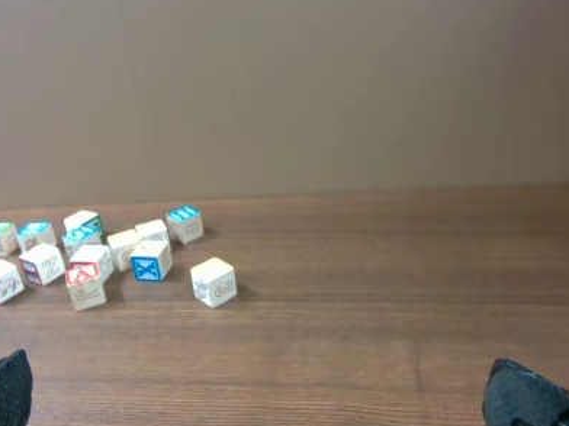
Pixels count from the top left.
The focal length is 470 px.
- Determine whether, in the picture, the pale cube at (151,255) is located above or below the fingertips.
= above
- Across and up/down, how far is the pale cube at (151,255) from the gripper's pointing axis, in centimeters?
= 10.6 left, 16.1 down
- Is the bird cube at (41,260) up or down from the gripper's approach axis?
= down
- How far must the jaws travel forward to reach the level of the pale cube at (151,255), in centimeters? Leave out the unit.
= 32.5
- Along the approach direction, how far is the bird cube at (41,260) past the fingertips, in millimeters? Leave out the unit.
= 335
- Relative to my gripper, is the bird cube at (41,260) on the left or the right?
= left
